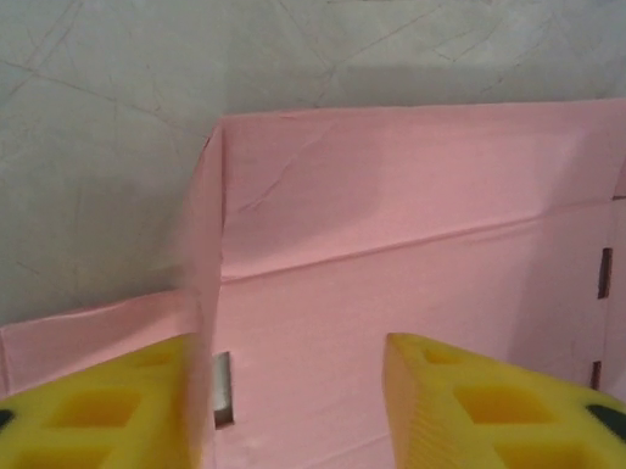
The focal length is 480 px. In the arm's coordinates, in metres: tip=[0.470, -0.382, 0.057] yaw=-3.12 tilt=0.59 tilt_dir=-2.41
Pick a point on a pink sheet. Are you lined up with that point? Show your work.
Pink sheet: pixel (344, 228)
Going straight down, the gripper lands at: (244, 313)
Gap right in the image ≈ 0.027 m
Gap up in the image ≈ 0.019 m
Image right, in the arm's axes = (cos(yaw), sin(yaw)) = (cos(-3.12), sin(-3.12)) = (-1.000, -0.022)
Image up, in the arm's axes = (-sin(yaw), cos(yaw)) = (0.022, -1.000)
Move = gap right * image right + gap up * image up = 0.027 * (-1.000, -0.022) + 0.019 * (0.022, -1.000) = (-0.027, -0.020) m
Target = tip + move = (0.470, -0.382) + (-0.027, -0.020) = (0.443, -0.402) m
Length of the move = sqrt((-0.027)^2 + (-0.020)^2) = 0.034 m
Lined up (within 0.02 m)? 0.034 >= 0.02, so no
